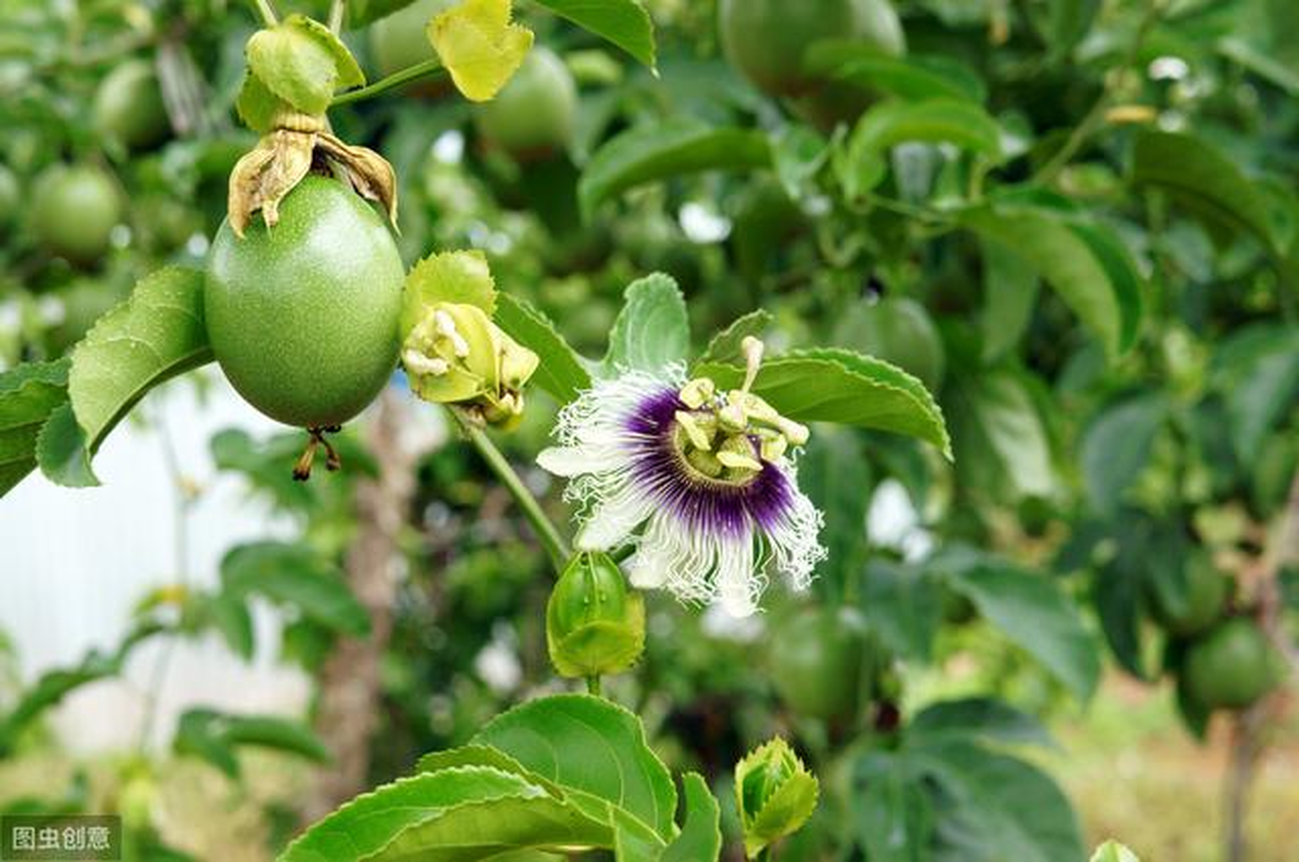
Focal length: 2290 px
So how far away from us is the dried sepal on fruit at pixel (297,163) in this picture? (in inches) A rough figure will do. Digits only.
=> 22
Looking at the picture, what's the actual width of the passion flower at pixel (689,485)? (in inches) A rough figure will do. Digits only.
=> 3
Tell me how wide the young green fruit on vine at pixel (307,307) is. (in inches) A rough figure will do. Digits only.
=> 2
